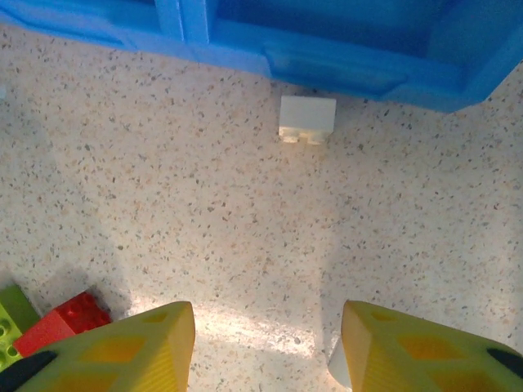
Input: The lime green brick sits on which side of the fingers, left or right?
Output: Left
Input: Suppose you drive the end effector forward by 20 cm. Would you still come up short of the lime green brick?
Output: No
